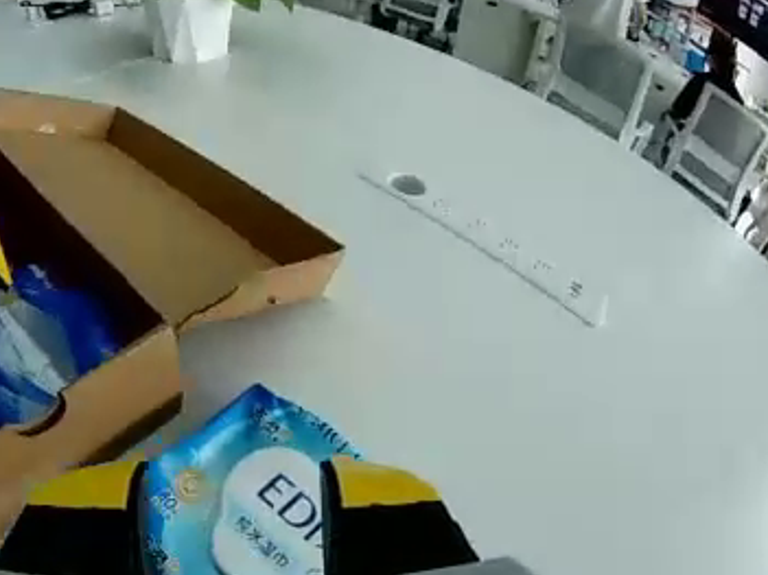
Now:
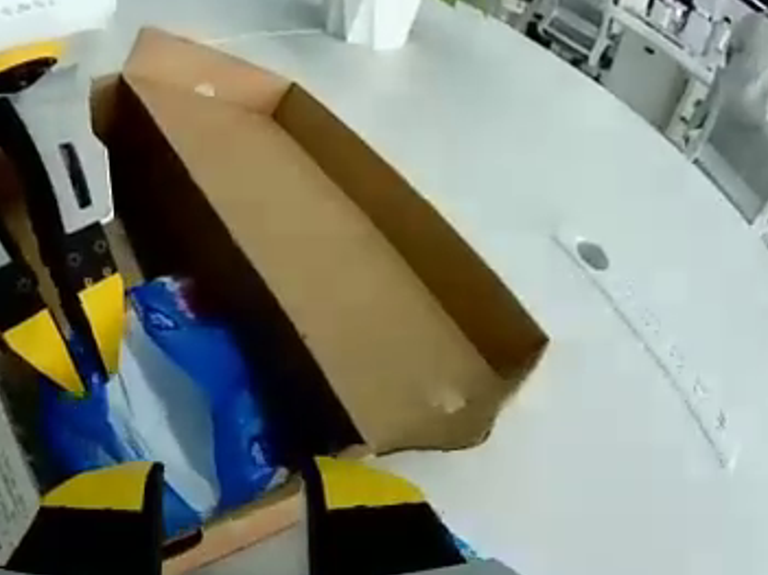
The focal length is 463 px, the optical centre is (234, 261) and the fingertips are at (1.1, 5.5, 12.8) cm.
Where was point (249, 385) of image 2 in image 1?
[100, 322]
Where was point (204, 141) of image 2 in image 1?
[46, 162]
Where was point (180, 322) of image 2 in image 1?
[44, 291]
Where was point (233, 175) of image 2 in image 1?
[71, 183]
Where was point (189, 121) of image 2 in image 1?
[34, 152]
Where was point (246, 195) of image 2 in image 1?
[77, 195]
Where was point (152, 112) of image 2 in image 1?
[5, 153]
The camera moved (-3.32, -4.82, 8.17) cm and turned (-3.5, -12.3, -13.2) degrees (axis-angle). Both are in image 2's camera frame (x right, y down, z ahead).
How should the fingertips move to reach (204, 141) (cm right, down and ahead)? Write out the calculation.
Match in image 1: (46, 162)
Lens distortion: too large to triangulate
Estimated depth ~ 27.4 cm
Right of the camera ~ -1.8 cm
Down from the camera ~ -7.3 cm
Offset = (right, down, depth) - fingertips = (-1.8, -7.3, 27.4) - (1.1, 5.5, 12.8) = (-2.9, -12.8, 14.6) cm
Would the fingertips close on that exact spot? no
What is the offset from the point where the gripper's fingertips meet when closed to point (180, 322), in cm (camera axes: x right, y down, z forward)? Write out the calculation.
Match in image 1: (44, 291)
Lens distortion: small
With the camera's turn undone = (44, 291) rotated by (3.5, 12.3, 13.2) degrees = (153, 231)
Shift in y = 231 - 322 = -91 px
Pixels from centre = 231 - 261 = -30 px
Depth = (focal length * move down - pixels from centre * move ahead) / shift = (463 * (-4.82) - (-30) * 8.17) / (-91) = (-2231.66 - (-245.1)) / (-91) = -1986.56 / (-91) = 21.8 cm
Right of the camera = (x - centre x) * depth / focal length = (180 - 234) * 21.8 / 463 = -2.5 cm
Down from the camera = (y - centre y) * depth / focal length = (322 - 261) * 21.8 / 463 = 2.9 cm
Offset = (right, down, depth) - fingertips = (-2.5, 2.9, 21.8) - (1.1, 5.5, 12.8) = (-3.6, -2.6, 9.0) cm
Would the fingertips close on that exact spot? no
